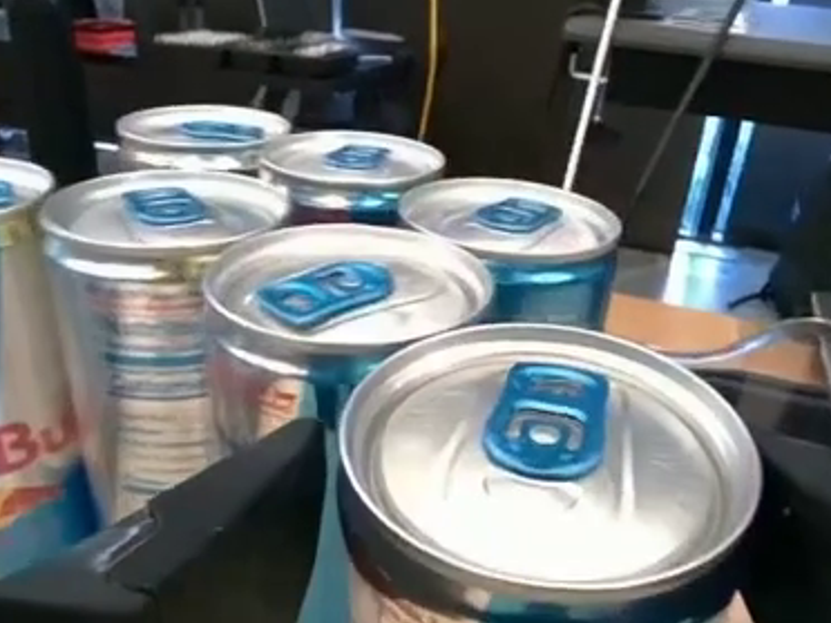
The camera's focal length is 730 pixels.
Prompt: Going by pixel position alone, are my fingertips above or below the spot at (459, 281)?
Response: below

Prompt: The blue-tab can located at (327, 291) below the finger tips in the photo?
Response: no

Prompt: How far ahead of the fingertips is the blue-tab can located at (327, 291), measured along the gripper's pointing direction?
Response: roughly 3.1 centimetres

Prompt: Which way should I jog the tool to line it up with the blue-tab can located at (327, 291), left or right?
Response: left

